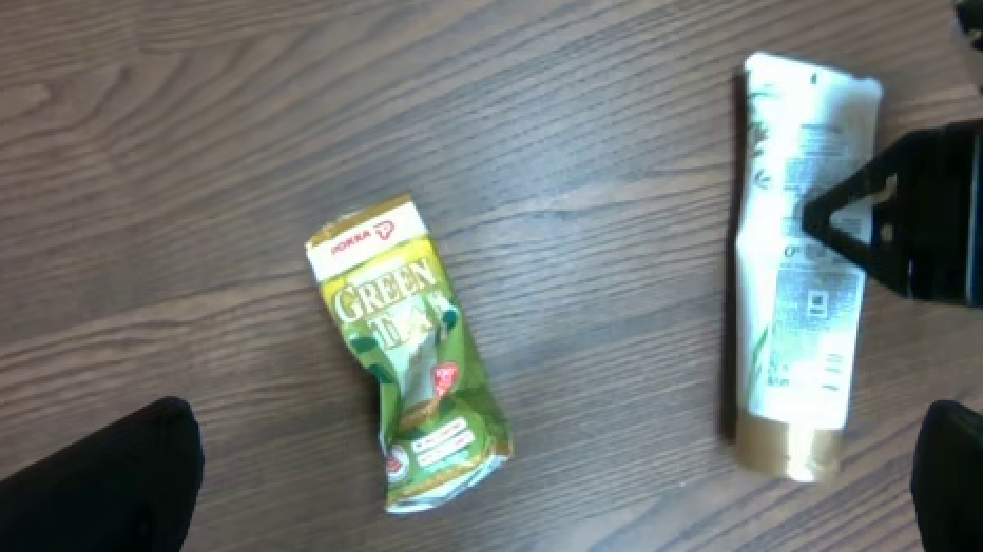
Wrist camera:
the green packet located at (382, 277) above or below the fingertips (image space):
above
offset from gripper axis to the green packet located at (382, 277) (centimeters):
7.2 to the left, 9.3 down
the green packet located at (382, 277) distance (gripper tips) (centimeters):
21.9
